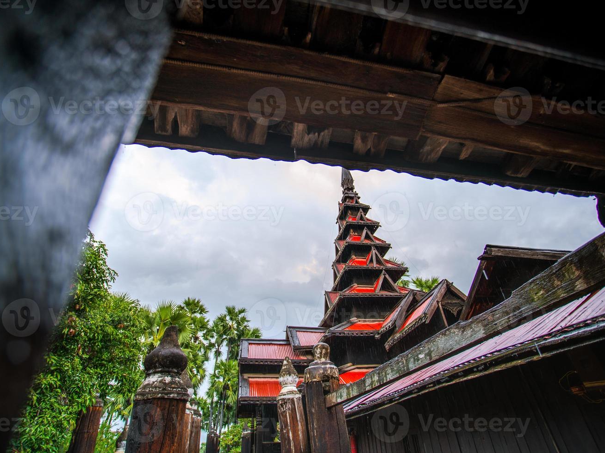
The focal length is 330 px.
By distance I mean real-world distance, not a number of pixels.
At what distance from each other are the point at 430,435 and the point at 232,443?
22.3 m

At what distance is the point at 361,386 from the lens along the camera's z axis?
2.87 meters

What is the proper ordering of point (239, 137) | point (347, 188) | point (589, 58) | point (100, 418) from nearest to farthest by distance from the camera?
point (589, 58), point (239, 137), point (100, 418), point (347, 188)

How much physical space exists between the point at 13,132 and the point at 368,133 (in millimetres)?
2455

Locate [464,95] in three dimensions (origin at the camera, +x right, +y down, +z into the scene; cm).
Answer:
(111, -90, 228)

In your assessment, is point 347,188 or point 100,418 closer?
point 100,418

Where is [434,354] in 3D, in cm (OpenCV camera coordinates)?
(89, 86, 226)

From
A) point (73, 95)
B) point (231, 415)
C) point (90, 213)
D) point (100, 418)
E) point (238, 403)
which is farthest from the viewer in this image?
point (231, 415)

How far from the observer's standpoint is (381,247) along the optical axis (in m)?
18.7

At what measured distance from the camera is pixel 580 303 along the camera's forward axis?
4.05 meters

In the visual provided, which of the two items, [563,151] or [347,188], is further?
[347,188]

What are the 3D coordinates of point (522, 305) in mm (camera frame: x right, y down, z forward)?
(1228, 443, 1873)

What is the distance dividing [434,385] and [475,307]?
14.1ft

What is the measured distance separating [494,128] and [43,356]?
286 cm

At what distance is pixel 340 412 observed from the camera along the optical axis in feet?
10.2

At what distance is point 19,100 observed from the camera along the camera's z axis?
310 mm

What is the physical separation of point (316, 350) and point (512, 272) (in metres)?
5.93

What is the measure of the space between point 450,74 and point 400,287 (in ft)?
53.3

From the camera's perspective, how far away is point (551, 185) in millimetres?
3240

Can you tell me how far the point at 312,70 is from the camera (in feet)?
6.61

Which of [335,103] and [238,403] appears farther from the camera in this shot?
[238,403]

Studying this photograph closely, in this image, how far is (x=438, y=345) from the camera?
2.29 m

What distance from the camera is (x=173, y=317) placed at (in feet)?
54.7
